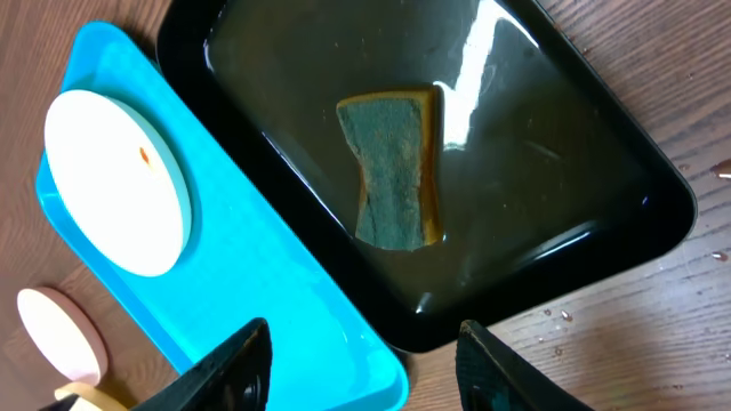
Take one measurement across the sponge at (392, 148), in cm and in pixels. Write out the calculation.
True span ~ 9.5 cm
Edges: (386, 91), (403, 249)
Apparent span = sqrt((403 - 386)**2 + (249 - 91)**2) = 159 px
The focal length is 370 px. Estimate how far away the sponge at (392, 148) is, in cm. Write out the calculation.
Distance = focal length * true span / apparent span = 370 * 9.5 / 159 = 22.1 cm
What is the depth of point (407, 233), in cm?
22.8
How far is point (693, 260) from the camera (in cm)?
19.4
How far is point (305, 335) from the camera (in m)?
0.346
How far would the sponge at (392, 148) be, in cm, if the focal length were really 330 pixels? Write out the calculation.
Distance = focal length * true span / apparent span = 330 * 9.5 / 159 = 19.7 cm
